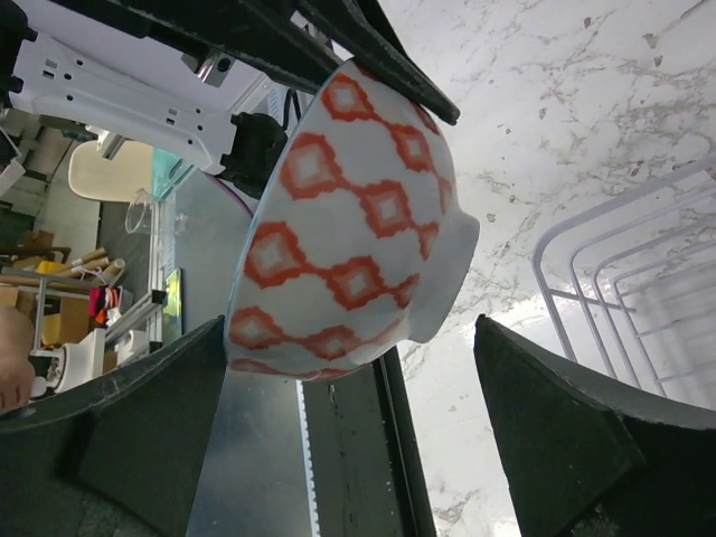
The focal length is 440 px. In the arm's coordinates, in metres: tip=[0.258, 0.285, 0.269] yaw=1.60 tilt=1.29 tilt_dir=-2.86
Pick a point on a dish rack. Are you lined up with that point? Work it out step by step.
Dish rack: pixel (624, 273)
Spot straight below the gripper: (350, 330)
Error right in the image ≈ 0.045 m
Error up in the image ≈ 0.072 m
Image right, in the arm's axes = (cos(yaw), sin(yaw)) = (cos(1.60), sin(1.60)) = (-0.029, 1.000)
Image up, in the arm's axes = (-sin(yaw), cos(yaw)) = (-1.000, -0.029)
Move = error right * image right + error up * image up = 0.045 * (-0.029, 1.000) + 0.072 * (-1.000, -0.029) = (-0.073, 0.043) m
Goal = tip + move = (0.258, 0.285) + (-0.073, 0.043) = (0.185, 0.328) m
Distance to move = sqrt((-0.073)^2 + 0.043^2) = 0.085 m
Lined up (within 0.02 m)? 0.085 >= 0.02, so no
